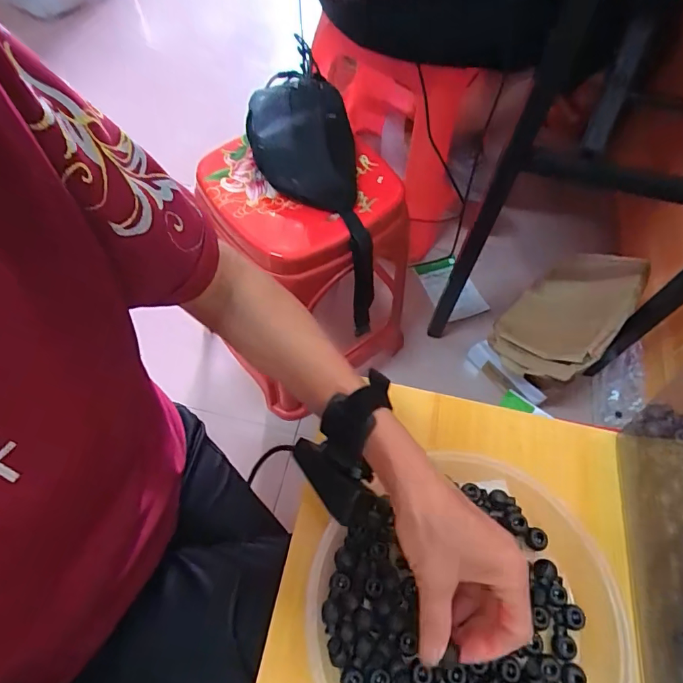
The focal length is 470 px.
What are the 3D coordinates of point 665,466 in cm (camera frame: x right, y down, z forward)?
(26.2, 10.1, 38.2)

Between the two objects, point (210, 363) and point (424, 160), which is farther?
point (424, 160)

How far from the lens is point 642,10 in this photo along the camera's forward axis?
61.8cm

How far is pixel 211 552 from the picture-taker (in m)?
0.439

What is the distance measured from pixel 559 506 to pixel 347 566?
17.9cm

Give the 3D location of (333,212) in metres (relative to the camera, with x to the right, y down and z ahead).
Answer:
(-0.011, -0.178, 0.650)

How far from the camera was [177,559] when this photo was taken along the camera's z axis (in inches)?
16.97

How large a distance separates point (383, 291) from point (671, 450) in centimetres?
45.9

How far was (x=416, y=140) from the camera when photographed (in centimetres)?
106.5

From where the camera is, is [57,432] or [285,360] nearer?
[57,432]

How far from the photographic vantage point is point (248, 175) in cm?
66.8

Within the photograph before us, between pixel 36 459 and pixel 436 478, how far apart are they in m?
0.235

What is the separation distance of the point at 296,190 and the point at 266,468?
1.504ft

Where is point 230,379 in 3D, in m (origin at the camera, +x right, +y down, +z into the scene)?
(-0.223, 0.076, 0.948)

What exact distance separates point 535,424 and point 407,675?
0.809 feet

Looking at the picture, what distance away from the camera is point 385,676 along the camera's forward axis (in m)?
0.344

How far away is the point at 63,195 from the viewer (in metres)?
0.214

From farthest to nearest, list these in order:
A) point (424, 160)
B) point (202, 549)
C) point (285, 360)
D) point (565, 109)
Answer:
point (424, 160) > point (565, 109) > point (202, 549) > point (285, 360)

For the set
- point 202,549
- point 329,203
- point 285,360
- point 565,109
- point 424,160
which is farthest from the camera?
point 424,160

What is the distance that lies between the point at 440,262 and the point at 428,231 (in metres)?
0.082

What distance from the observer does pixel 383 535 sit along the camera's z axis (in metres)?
0.381

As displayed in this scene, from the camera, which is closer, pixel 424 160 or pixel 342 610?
pixel 342 610

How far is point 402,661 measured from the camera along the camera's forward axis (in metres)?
0.351
